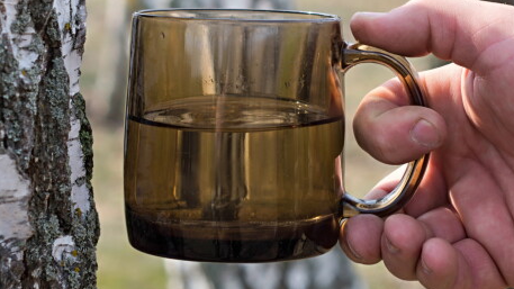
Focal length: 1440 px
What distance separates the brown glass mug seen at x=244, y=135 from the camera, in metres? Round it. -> 0.54 metres
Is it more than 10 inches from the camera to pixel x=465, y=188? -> Yes
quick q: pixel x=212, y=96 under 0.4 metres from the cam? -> No
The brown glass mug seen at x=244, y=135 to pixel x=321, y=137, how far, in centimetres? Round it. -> 4 centimetres
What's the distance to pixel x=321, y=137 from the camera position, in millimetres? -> 558 millimetres
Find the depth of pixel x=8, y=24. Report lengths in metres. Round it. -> 0.49 metres
